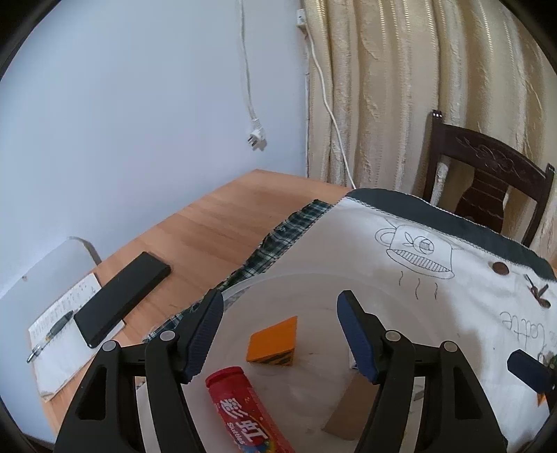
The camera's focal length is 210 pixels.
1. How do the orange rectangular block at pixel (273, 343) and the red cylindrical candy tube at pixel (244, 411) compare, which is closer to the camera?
the red cylindrical candy tube
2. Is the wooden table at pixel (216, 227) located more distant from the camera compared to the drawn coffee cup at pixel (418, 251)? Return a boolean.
true
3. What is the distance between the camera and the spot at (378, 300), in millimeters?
215 millimeters
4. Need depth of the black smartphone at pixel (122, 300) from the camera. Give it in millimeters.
213 millimeters
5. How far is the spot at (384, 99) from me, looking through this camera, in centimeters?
45.8 centimeters
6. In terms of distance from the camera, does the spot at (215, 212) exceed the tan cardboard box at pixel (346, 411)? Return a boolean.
true
